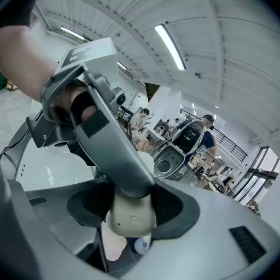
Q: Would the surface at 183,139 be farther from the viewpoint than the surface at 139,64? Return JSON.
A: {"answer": false}
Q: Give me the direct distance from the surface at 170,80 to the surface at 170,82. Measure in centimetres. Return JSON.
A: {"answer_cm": 12}
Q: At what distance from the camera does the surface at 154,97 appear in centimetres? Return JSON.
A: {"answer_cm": 350}
